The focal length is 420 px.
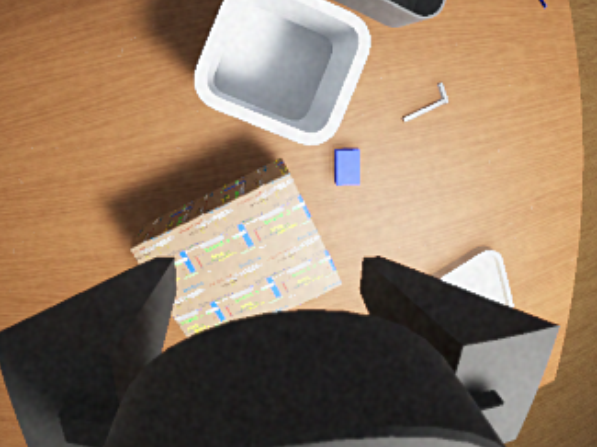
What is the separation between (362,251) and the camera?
0.418 m

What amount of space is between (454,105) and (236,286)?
10.43 inches

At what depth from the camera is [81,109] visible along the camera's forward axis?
0.333 metres

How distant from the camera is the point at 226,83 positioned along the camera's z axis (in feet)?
1.122

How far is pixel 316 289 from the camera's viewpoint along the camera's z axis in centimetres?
35.6

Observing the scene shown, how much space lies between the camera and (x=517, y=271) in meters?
0.461

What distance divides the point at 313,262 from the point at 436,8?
230 mm

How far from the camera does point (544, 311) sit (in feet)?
1.622

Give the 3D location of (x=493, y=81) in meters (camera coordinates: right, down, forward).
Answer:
(0.203, -0.134, 0.379)

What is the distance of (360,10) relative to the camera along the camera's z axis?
1.080 ft

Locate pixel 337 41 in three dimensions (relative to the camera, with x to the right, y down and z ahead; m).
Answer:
(0.035, -0.148, 0.322)

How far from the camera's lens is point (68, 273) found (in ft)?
1.263
